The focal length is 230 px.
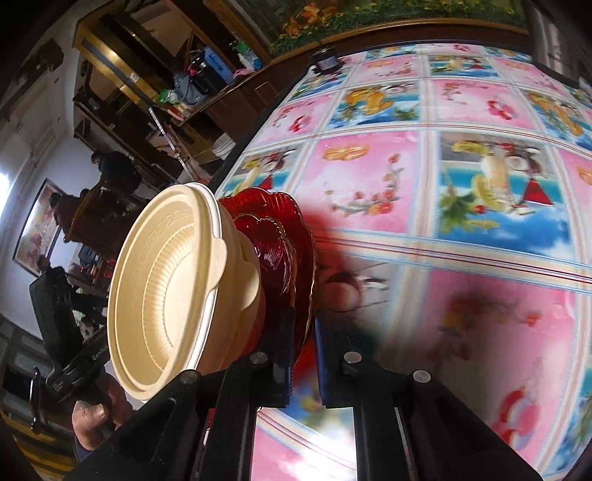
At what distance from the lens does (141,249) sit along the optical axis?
16.5 cm

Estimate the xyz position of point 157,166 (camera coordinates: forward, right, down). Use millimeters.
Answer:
(2670, -2112, -1297)

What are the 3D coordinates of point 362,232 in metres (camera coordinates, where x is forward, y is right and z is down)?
(0.175, 0.047, -0.017)

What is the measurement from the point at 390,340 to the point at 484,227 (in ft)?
0.341

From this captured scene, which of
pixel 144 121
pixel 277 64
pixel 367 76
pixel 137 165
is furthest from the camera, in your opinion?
pixel 144 121

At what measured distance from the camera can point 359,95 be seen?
0.281m

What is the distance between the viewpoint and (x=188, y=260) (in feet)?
0.557

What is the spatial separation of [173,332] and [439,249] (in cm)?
21.0

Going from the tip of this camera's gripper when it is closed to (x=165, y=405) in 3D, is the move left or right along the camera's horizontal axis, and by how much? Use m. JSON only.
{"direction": "left", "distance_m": 0.045}

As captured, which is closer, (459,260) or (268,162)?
(459,260)

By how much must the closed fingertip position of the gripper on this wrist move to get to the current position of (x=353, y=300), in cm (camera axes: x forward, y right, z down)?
(2.3, 3.5, -0.5)

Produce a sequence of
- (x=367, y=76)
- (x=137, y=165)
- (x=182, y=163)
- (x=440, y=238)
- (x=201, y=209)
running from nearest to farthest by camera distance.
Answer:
(x=201, y=209) < (x=440, y=238) < (x=367, y=76) < (x=182, y=163) < (x=137, y=165)

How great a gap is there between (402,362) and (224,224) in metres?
0.127

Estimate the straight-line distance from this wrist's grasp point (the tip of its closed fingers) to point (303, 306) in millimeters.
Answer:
8

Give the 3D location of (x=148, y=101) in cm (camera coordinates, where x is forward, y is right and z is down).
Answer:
(137.6, -140.4, -140.3)

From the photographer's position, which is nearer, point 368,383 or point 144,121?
point 368,383

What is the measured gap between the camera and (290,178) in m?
0.255

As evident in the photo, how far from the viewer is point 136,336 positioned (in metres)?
0.146

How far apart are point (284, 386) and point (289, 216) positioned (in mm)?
107

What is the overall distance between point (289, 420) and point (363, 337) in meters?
0.080

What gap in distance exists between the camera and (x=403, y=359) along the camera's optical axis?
0.386 feet

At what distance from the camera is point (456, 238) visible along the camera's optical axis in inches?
5.22

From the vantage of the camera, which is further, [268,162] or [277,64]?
[277,64]

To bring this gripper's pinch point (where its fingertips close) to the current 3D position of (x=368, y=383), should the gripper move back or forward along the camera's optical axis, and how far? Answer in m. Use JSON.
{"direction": "back", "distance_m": 0.066}

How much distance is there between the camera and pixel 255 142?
14.25 inches

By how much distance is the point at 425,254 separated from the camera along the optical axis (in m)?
0.141

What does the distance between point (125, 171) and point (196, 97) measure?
5.119ft
